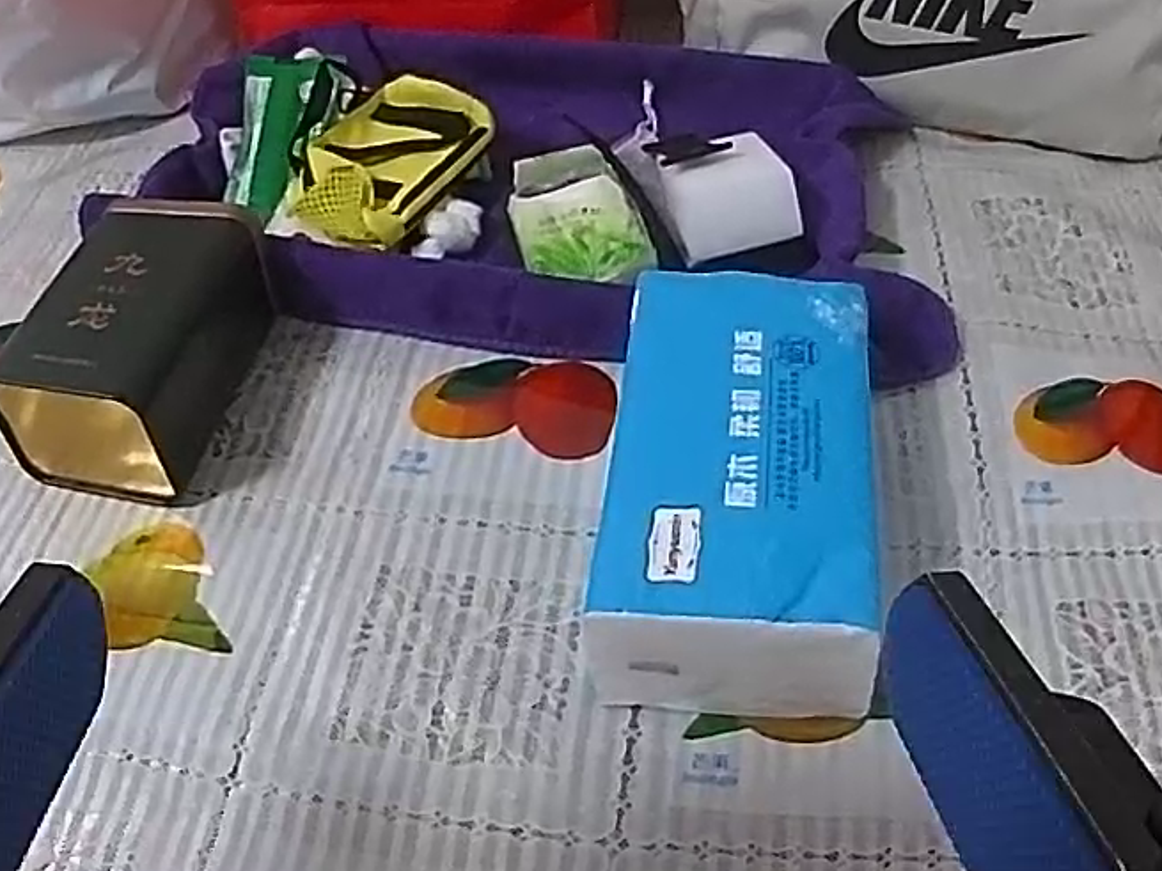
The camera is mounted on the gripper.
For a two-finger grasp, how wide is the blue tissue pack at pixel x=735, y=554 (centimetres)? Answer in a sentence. The breadth of the blue tissue pack at pixel x=735, y=554 is about 8.5 centimetres.
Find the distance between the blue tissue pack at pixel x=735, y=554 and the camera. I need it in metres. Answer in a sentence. Looking through the camera, the blue tissue pack at pixel x=735, y=554 is about 0.308 metres away.
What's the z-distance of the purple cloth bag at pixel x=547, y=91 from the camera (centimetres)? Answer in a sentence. Relative to the camera, the purple cloth bag at pixel x=547, y=91 sits at a depth of 61.7 centimetres.
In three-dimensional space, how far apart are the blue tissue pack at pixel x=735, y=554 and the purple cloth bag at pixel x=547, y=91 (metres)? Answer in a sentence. distance from the blue tissue pack at pixel x=735, y=554 to the purple cloth bag at pixel x=547, y=91 is roughly 0.364 metres
